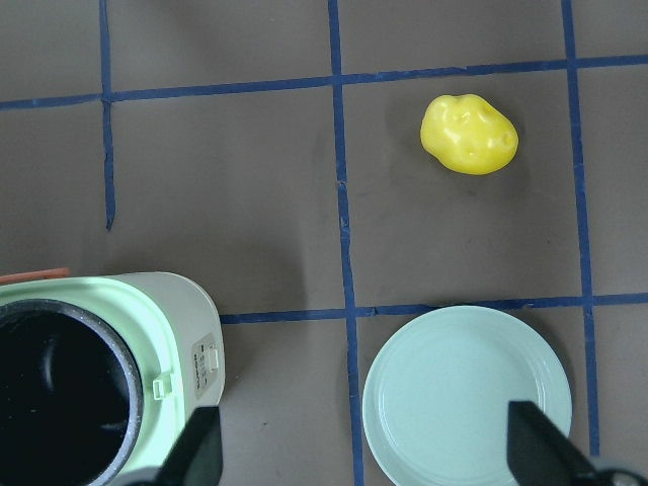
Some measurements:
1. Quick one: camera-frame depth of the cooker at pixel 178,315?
Depth: 0.35m.
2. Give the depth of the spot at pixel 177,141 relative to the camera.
Around 0.49m.
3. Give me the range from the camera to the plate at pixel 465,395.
Estimated at 0.47m.
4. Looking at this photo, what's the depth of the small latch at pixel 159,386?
Looks like 0.31m.
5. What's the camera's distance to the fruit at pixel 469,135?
Depth: 0.43m.
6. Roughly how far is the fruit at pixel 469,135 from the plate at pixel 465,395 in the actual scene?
Close to 0.25m.
